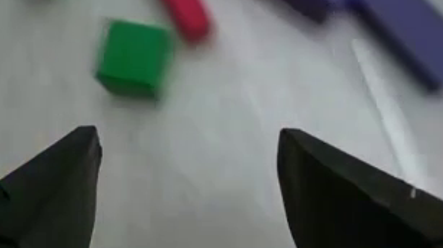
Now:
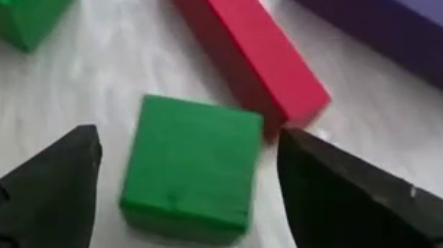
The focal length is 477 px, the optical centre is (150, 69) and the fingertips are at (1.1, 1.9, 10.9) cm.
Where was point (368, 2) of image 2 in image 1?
out of view
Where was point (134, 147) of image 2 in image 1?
[106, 47]
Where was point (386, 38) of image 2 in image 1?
out of view
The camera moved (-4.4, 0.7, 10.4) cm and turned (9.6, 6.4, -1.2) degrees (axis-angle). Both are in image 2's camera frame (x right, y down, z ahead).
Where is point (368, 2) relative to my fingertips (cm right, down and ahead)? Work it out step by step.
Same point in image 1: out of view, so can't triangulate
Depth by eye ≈ 15.0 cm
Right of the camera = (x - centre x) · depth / focal length = (368 - 150) · 15.0 / 477 = 6.9 cm
Down from the camera = (y - centre y) · depth / focal length = (2 - 69) · 15.0 / 477 = -2.1 cm
From the fingertips = (right, down, depth) - fingertips = (6.9, -2.1, 15.0) - (1.1, 1.9, 10.9) = (5.8, -4.0, 4.1) cm
If I closed now, would that point be between the fingertips? no
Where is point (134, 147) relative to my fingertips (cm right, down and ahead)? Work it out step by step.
Same point in image 1: (106, 47)
Lens distortion: small
Without the rotation = (106, 47) rotated by (-9.6, -6.4, 1.2) degrees = (51, 126)
Parallax in x = 51 - 134 = -83 px
Pixels from centre = 51 - 150 = -99 px
Depth = (focal length · move right - pixels from centre · move ahead) / parallax = (477 · (-4.4) - (-99) · 10.4) / (-83) = (-2098.8 - (-1029.6)) / (-83) = -1069.2 / (-83) = 12.9 cm
Right of the camera = (x - centre x) · depth / focal length = (134 - 150) · 12.9 / 477 = -0.4 cm
Down from the camera = (y - centre y) · depth / focal length = (147 - 69) · 12.9 / 477 = 2.1 cm
From the fingertips = (right, down, depth) - fingertips = (-0.4, 2.1, 12.9) - (1.1, 1.9, 10.9) = (-1.5, 0.2, 2.0) cm
If I closed now, would that point be between the fingertips? no
